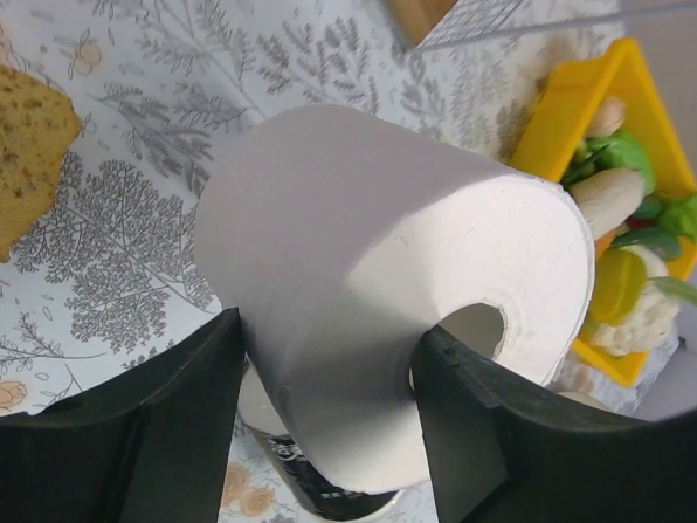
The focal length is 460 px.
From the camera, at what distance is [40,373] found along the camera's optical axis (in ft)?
0.839

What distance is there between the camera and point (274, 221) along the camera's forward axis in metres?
0.131

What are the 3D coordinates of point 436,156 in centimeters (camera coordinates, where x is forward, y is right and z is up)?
(12.1, 2.3, 2.7)

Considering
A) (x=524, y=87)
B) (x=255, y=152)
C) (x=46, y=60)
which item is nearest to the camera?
(x=255, y=152)

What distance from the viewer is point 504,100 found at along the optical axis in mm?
416

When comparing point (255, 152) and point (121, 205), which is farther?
point (121, 205)

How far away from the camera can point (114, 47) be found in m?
0.236

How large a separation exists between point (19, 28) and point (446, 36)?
0.928 ft

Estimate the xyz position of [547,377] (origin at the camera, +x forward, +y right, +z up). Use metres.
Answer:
(0.158, 0.068, -0.040)

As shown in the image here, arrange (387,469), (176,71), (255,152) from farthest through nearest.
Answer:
(176,71)
(255,152)
(387,469)

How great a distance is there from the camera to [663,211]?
0.549 m

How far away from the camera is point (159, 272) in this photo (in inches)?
11.03

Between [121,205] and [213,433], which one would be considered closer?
[213,433]

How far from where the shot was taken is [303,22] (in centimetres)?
29.2

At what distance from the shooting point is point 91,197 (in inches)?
9.77

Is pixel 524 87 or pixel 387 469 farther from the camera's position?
pixel 524 87

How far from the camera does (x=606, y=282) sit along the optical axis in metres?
0.498

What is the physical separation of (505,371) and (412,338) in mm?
29

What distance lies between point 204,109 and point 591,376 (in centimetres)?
65.2

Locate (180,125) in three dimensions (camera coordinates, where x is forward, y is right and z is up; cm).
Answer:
(26.5, -9.8, 7.9)

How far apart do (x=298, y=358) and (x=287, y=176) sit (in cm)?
5.9

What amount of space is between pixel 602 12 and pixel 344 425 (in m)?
0.515

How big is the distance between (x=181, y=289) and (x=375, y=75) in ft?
0.664
